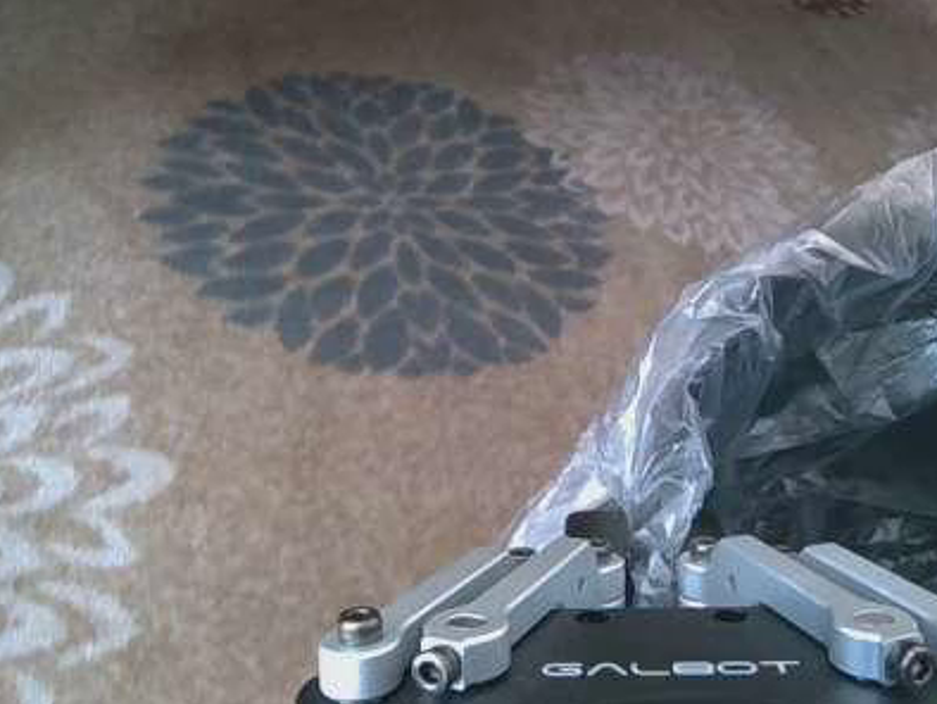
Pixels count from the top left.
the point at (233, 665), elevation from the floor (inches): 0.0
